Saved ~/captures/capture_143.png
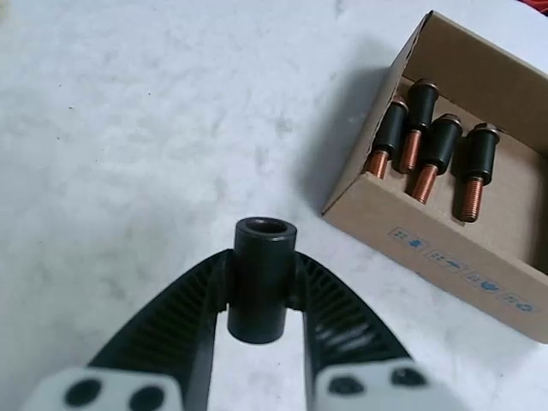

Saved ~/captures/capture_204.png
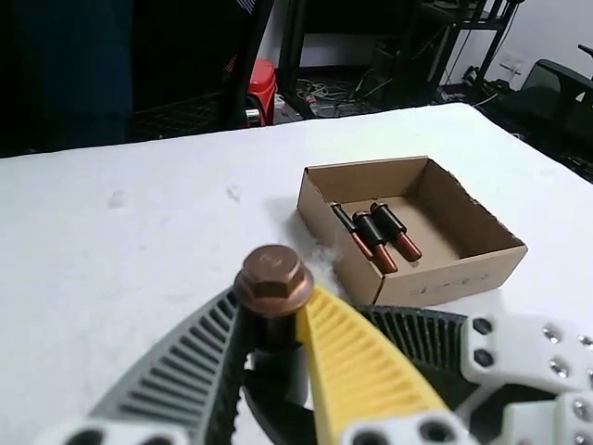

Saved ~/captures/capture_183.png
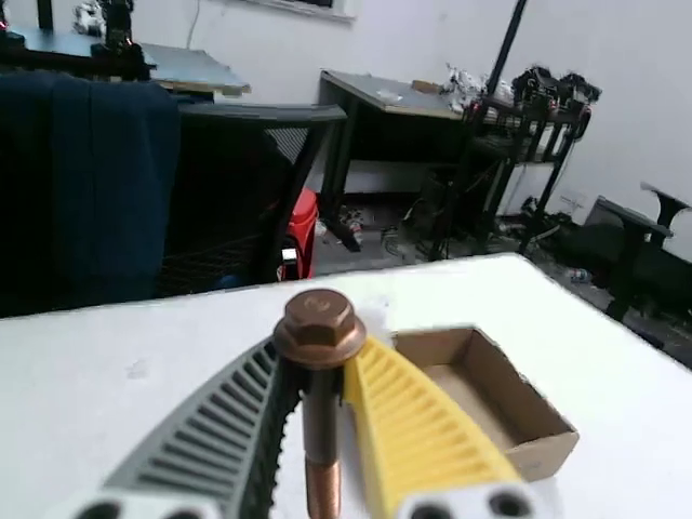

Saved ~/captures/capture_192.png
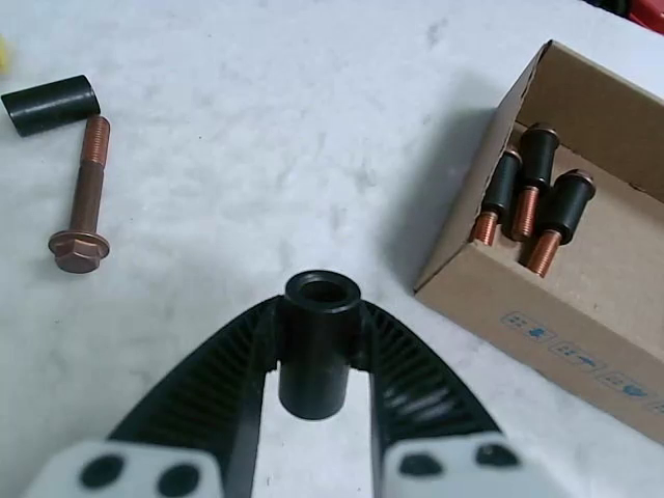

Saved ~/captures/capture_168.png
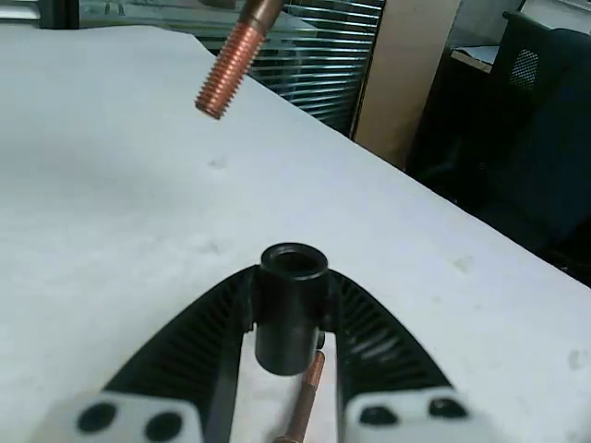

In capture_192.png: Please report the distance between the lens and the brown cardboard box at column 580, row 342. 17.4 cm.
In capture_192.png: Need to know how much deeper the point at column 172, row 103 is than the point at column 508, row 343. Something like 4.7 cm.
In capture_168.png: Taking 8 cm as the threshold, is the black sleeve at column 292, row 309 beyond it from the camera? yes
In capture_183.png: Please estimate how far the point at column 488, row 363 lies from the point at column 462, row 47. Close to 225.9 cm.
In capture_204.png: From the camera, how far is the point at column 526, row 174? It's roughly 53.0 cm from the lens.
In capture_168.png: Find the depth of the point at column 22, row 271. The camera is 26.4 cm from the point at column 22, row 271.
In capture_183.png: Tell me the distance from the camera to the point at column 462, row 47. About 237.2 cm from the camera.
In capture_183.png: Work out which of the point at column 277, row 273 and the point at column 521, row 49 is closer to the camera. Pretty sure it's the point at column 277, row 273.
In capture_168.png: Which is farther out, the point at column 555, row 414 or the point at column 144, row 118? I'd go with the point at column 144, row 118.
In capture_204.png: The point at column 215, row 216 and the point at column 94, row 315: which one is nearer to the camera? The point at column 94, row 315 is nearer the lens.
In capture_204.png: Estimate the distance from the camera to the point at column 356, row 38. About 223.7 cm from the camera.
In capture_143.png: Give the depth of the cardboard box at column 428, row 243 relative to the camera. It's 18.7 cm away.
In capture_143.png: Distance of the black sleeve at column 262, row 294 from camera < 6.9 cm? no
